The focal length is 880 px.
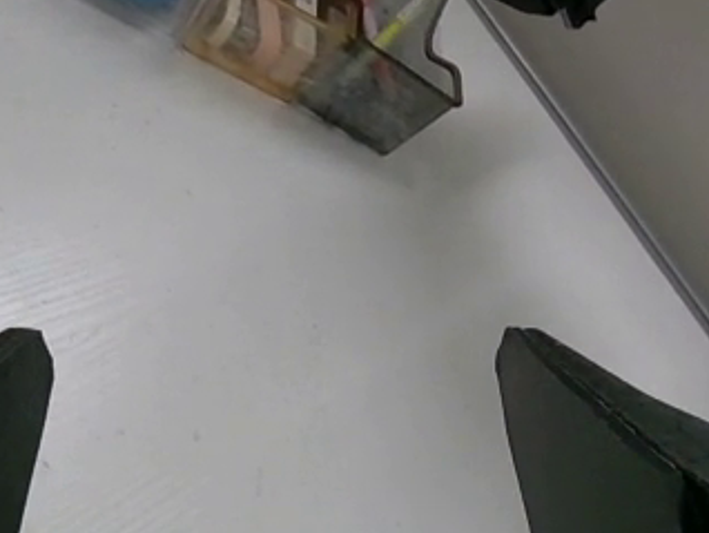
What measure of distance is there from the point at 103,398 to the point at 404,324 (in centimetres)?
18.7

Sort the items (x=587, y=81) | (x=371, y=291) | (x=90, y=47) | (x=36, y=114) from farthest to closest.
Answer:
(x=587, y=81), (x=371, y=291), (x=90, y=47), (x=36, y=114)

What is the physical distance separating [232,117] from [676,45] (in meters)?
0.397

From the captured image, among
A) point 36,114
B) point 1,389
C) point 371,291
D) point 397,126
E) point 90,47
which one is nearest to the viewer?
point 1,389

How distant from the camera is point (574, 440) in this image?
0.113 meters

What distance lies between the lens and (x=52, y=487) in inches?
12.80

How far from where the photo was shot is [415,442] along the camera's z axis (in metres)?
0.449

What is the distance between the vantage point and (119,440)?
351mm

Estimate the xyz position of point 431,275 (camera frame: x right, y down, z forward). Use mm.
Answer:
(45, 5, 522)

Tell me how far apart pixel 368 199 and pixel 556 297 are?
0.154 meters

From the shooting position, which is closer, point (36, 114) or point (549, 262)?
point (36, 114)

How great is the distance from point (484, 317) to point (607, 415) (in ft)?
1.423

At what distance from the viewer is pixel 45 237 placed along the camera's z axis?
0.376 meters

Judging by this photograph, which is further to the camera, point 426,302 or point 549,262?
point 549,262

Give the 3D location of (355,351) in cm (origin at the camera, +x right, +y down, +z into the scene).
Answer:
(0.0, 4.4, 45.5)

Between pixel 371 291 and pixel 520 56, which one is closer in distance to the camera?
pixel 371 291

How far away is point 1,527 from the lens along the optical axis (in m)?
0.124

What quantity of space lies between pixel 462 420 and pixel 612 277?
0.222 meters

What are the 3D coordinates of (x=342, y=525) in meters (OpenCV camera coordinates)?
(-0.006, 0.117, 0.397)

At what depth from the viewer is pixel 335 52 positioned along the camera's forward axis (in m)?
0.485

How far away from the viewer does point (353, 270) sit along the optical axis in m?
0.483

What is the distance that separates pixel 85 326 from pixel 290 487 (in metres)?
0.115

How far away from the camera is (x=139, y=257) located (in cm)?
40.1
